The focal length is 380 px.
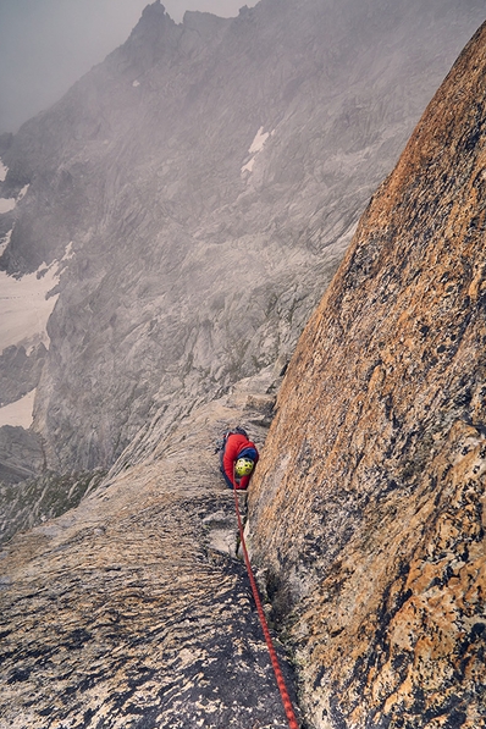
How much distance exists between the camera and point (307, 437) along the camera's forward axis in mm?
9238

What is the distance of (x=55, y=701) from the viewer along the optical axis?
636 cm

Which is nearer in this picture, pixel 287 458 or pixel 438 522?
pixel 438 522

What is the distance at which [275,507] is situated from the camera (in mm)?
9472

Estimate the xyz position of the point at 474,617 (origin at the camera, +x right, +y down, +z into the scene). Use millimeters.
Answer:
(2386, 2602, 3904)

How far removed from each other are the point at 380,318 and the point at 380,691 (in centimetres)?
605

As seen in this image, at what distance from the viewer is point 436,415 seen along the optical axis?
225 inches

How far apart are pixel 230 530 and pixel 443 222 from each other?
10.2m

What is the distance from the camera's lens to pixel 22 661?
7.37 m

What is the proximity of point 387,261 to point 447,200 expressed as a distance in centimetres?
171

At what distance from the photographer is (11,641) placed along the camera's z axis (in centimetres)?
798

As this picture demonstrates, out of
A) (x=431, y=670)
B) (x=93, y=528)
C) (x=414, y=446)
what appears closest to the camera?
(x=431, y=670)

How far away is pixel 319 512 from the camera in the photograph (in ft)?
24.4

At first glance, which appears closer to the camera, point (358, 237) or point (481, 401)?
point (481, 401)

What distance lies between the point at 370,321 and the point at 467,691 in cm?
614

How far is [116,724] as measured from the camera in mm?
5627

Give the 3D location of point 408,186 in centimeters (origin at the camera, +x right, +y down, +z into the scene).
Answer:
(383, -412, 859)

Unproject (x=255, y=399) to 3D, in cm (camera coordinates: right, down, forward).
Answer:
(86, 232, 2482)

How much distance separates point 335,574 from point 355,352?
4.38m

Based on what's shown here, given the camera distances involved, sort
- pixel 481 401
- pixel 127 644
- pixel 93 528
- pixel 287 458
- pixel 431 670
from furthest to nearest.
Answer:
pixel 93 528
pixel 287 458
pixel 127 644
pixel 481 401
pixel 431 670

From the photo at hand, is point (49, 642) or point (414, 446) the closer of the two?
point (414, 446)

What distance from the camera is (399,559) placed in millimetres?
5005

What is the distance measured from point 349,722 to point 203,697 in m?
2.19
